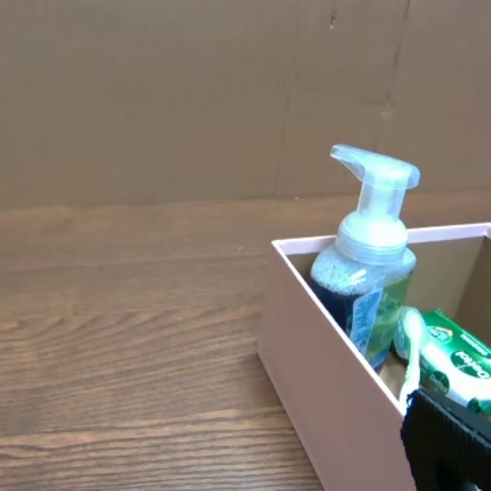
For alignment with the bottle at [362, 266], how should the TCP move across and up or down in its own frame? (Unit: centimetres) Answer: 10.8 right, then 6.1 down
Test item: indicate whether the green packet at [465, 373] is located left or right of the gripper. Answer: right
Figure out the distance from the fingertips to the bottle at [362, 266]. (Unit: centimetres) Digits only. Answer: 21.3
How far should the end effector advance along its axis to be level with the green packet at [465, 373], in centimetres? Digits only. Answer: 16.7
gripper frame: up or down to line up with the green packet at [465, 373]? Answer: down
